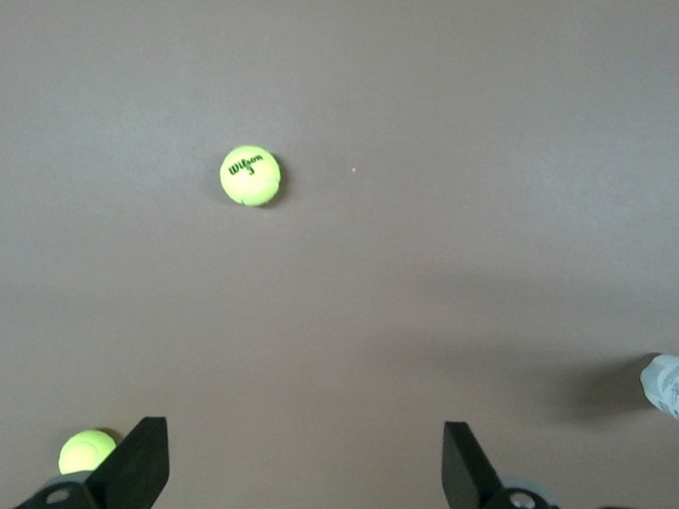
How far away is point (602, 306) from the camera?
0.595 meters

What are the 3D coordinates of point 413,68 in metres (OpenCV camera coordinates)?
(0.088, -0.223, 0.567)

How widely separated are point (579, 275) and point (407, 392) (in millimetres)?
266

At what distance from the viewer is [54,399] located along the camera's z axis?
0.613 m

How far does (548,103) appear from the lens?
570 mm

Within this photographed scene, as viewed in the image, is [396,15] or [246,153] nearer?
[246,153]

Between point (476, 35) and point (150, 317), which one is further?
point (150, 317)

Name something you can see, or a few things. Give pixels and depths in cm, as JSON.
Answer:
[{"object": "yellow-green tennis ball", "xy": [250, 175], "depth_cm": 52.0}]

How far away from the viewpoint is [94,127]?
57.7cm

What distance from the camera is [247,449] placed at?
24.30 inches

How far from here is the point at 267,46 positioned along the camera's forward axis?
566 millimetres

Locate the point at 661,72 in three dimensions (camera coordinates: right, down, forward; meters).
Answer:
(0.385, -0.217, 0.566)

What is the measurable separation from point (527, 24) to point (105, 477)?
622mm

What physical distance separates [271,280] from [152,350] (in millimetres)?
184

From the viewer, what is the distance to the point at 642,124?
1.877 feet

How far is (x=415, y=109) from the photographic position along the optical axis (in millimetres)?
572

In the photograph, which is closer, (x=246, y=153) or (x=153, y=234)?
(x=246, y=153)

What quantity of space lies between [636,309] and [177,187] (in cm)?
60.2
